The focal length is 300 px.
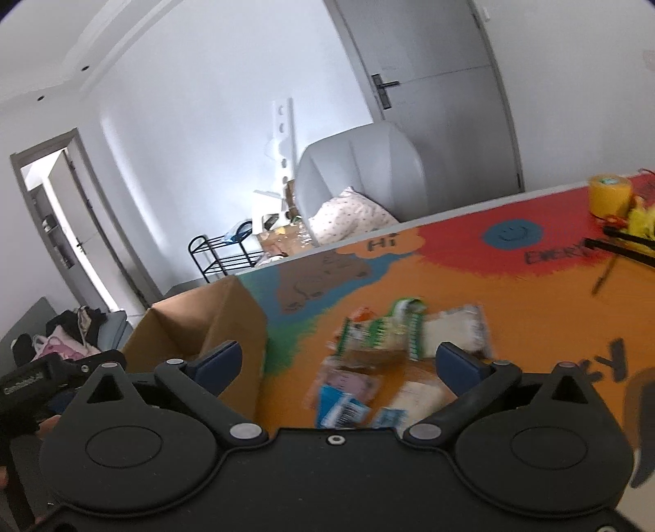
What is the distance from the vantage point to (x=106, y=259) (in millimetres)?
2563

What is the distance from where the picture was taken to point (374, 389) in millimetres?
259

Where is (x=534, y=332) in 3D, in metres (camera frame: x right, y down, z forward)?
(0.194, 0.061, 0.251)

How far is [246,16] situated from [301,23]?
41.7cm

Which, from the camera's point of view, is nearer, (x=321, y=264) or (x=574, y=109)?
(x=321, y=264)

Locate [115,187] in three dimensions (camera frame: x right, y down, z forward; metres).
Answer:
(-2.156, -0.808, 2.324)

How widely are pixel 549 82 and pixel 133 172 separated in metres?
3.139

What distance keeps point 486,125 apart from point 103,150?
3302mm

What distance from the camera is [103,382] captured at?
0.065 meters

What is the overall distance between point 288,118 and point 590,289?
1965 mm

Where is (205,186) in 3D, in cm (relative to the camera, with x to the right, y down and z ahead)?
(-105.6, -67.3, 223.2)

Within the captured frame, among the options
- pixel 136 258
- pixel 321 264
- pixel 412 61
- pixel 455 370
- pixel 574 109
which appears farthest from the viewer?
pixel 136 258

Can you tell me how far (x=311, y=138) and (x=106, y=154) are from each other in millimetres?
2117

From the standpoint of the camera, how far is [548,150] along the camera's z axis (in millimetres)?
1209

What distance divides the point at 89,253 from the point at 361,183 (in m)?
3.253

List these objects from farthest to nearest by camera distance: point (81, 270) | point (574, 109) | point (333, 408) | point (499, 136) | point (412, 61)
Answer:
point (81, 270)
point (499, 136)
point (412, 61)
point (574, 109)
point (333, 408)

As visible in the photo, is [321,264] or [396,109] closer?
[321,264]

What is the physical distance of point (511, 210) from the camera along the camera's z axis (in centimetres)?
46.4

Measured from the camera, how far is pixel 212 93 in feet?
5.968

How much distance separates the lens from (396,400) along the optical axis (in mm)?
230

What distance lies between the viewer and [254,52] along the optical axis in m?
1.630

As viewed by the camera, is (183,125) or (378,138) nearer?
(378,138)

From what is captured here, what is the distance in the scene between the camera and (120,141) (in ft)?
6.912
